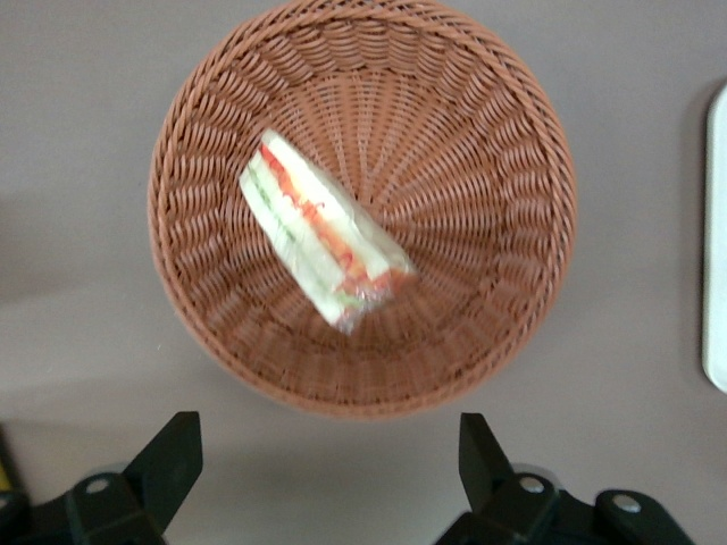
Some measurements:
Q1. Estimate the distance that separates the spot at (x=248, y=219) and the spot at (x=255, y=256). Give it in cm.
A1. About 2.9 cm.

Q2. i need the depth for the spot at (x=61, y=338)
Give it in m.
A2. 0.382 m.

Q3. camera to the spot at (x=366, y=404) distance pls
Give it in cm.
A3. The camera is 33.8 cm from the spot at (x=366, y=404).

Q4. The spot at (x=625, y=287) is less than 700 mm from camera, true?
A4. yep

